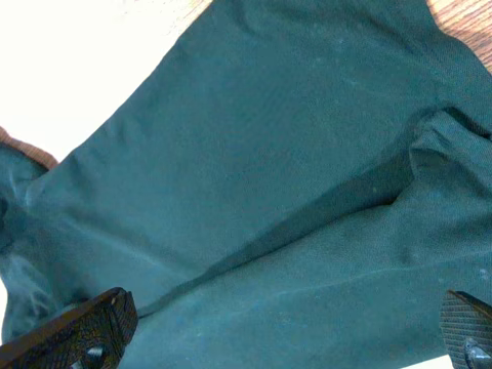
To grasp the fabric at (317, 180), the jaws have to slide right.
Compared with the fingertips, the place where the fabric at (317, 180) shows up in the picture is higher.
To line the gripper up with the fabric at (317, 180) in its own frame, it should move 0.020 meters to the right and 0.026 meters down.
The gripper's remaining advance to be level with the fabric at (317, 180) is 0.146 meters.
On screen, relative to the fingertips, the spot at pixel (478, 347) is lower.
